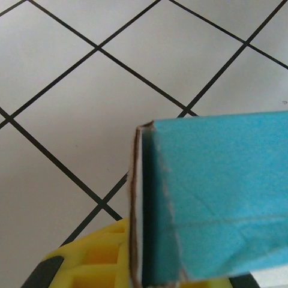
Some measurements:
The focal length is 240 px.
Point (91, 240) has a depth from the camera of 72 mm.
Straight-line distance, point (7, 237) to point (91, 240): 108 mm.
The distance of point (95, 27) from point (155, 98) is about 97 mm.
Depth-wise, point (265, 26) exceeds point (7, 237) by 97 mm.
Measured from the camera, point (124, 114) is 190 mm away.
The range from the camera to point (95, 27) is 226 mm.
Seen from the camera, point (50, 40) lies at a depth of 215 mm.
